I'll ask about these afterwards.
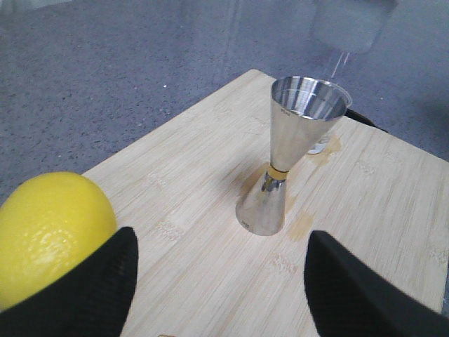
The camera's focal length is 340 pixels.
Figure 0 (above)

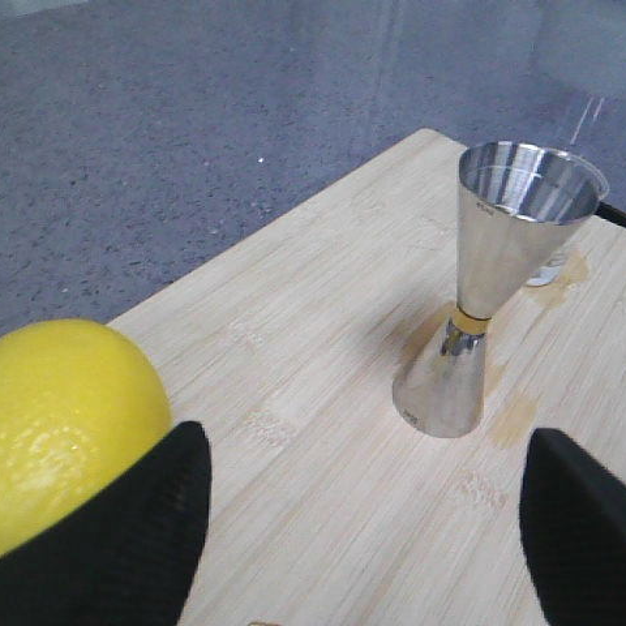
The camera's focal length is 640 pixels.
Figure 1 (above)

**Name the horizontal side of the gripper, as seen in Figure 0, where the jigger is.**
right

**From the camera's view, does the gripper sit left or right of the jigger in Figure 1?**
left

